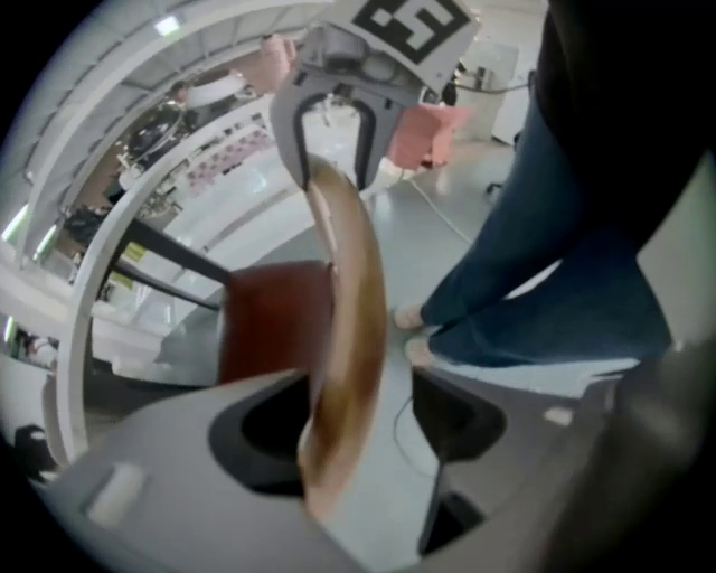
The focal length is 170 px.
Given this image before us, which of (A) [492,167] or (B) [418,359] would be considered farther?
(A) [492,167]

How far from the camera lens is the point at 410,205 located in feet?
3.287

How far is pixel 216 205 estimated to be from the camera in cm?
77.3

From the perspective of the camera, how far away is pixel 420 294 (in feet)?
2.630

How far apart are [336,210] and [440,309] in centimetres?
53.9

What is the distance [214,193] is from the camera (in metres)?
0.837

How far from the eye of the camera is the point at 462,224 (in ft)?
2.987

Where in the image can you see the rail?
(347,313)

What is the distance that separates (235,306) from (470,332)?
60.8 centimetres

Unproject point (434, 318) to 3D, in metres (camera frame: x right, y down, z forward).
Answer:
(0.288, 0.121, 0.603)

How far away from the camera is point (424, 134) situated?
2.971 feet

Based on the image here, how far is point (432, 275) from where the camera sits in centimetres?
82.3

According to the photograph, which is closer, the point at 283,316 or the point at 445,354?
the point at 283,316

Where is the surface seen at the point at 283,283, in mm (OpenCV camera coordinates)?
(-174, -7, 370)

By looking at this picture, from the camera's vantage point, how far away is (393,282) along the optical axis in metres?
0.825

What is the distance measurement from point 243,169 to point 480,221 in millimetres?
1633

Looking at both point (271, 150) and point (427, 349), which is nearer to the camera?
point (427, 349)

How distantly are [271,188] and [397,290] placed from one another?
85.2 cm
